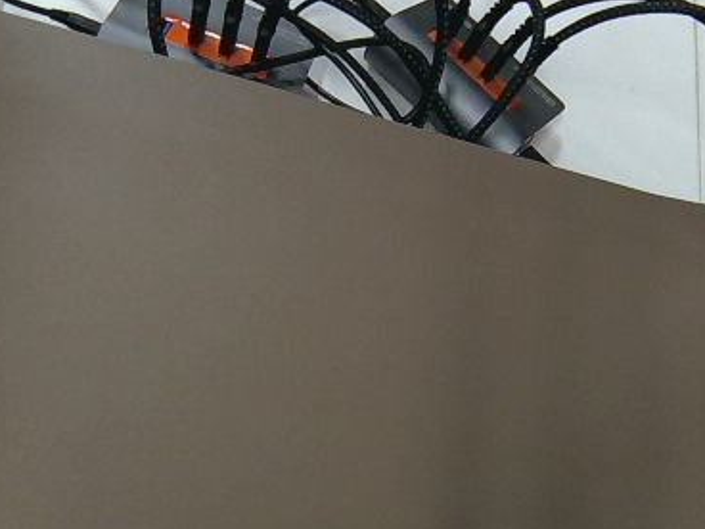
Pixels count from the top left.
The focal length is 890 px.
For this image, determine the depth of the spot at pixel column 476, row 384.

34cm

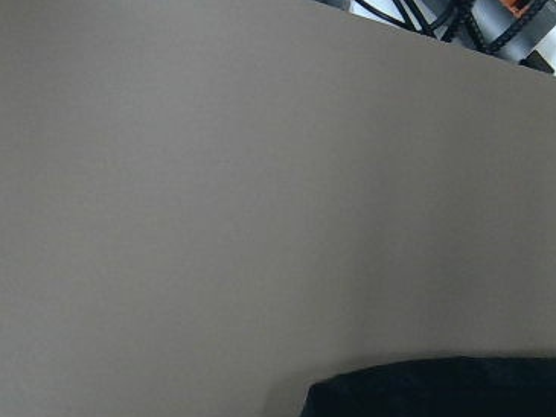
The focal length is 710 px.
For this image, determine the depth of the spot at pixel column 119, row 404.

27cm

